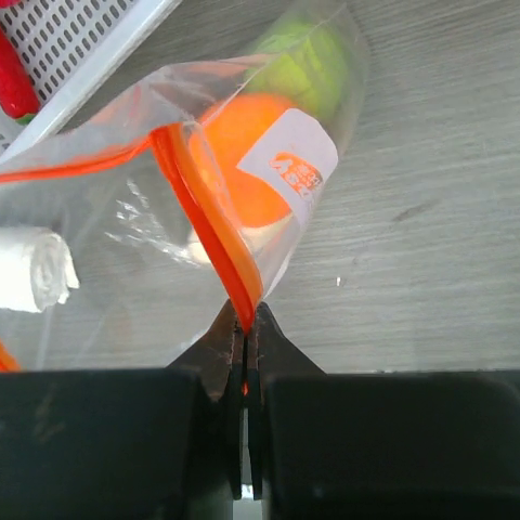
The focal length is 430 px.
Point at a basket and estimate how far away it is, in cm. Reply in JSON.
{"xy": [70, 42], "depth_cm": 36.0}
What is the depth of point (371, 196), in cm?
34.3
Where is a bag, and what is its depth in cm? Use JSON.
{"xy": [53, 260], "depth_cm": 42.5}
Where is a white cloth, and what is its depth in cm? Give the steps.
Position in the image: (5, 268)
Edges: (4, 228), (4, 308)
Apparent size = 308 − 228 = 80 px
Actual size ≈ 7.9 cm
Distance from the camera = focal length × actual size ÷ apparent size = 430 × 7.9 ÷ 80 = 42.5 cm
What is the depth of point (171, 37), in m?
0.342
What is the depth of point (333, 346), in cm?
40.0
